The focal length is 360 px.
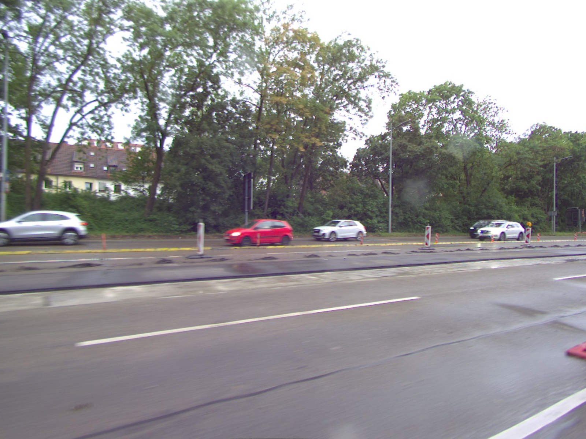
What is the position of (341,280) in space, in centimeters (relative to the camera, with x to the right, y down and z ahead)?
(113, 139, 855)

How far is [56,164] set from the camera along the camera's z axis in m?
53.0

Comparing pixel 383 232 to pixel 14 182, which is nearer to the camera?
pixel 14 182

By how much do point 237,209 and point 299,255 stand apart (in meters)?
16.6

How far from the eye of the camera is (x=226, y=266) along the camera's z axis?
10.5 metres

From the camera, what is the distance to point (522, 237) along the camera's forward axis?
26.3 meters

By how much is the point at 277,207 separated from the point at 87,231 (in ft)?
49.3

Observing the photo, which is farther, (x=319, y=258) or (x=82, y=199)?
(x=82, y=199)

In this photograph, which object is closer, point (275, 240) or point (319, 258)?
point (319, 258)

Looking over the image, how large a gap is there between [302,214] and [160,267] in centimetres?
2209

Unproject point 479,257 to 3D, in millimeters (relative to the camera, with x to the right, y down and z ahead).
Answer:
(7772, 1546, 15490)

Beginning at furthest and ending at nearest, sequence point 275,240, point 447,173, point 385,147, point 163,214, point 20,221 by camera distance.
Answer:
point 447,173 > point 385,147 > point 163,214 > point 275,240 > point 20,221

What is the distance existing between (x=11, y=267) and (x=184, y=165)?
14.6m

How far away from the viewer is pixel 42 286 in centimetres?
713

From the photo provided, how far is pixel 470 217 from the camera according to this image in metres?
42.6

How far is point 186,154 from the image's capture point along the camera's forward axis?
2390cm

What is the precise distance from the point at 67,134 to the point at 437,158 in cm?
3117

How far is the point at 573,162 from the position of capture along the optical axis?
2183 inches

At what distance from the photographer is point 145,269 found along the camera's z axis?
9477 mm

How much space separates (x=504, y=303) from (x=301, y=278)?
14.1ft

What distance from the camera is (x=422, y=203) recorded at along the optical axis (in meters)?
39.1

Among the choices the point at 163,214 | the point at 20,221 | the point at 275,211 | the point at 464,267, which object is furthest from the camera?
the point at 275,211

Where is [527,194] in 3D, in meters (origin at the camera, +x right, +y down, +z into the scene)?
(33.05, -3.44, 52.79)
